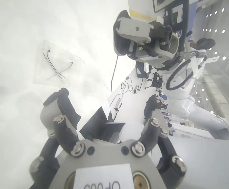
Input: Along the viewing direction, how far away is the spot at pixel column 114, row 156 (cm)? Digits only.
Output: 5.7
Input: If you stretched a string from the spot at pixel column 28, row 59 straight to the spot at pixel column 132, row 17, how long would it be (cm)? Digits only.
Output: 271.3
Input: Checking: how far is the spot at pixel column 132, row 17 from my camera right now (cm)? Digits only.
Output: 201.4
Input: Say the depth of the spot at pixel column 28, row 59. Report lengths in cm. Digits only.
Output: 18.5
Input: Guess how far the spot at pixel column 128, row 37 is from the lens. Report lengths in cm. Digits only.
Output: 12.0
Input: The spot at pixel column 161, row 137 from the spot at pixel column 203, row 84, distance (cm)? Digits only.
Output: 668.1
